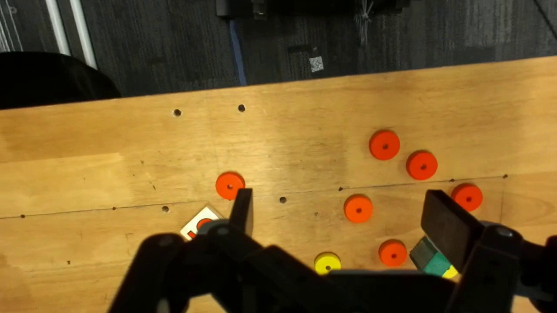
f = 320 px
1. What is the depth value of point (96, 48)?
120.6 cm
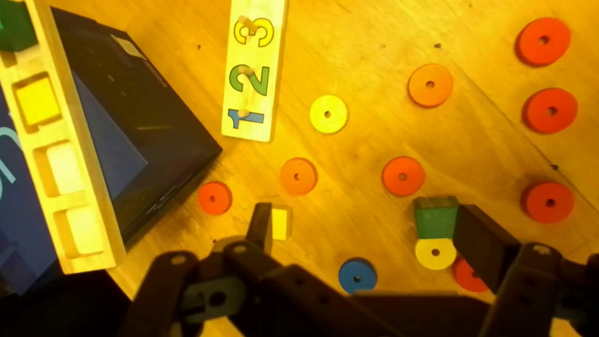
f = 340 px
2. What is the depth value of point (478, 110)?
30.2 cm
